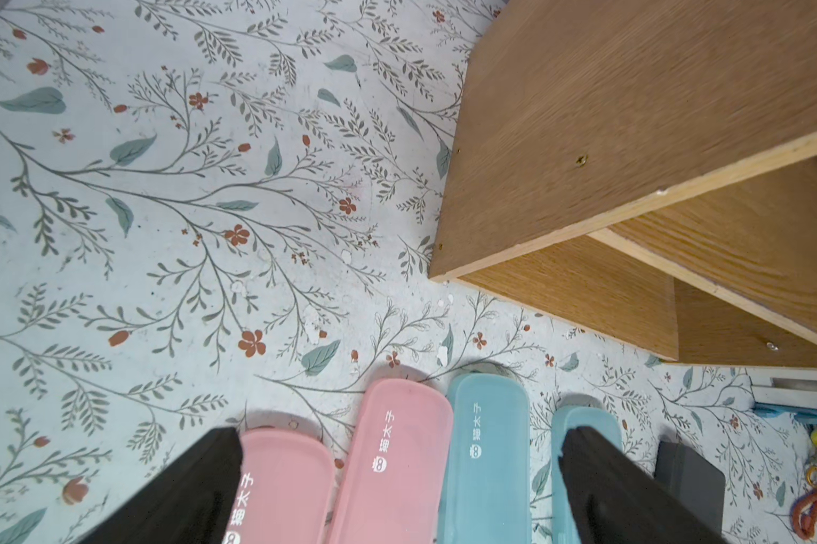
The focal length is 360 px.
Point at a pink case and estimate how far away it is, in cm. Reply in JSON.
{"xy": [387, 501], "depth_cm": 24.8}
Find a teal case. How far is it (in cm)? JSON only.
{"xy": [483, 536], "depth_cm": 26.9}
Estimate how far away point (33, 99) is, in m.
0.238
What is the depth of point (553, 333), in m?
0.358
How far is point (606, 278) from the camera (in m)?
0.374
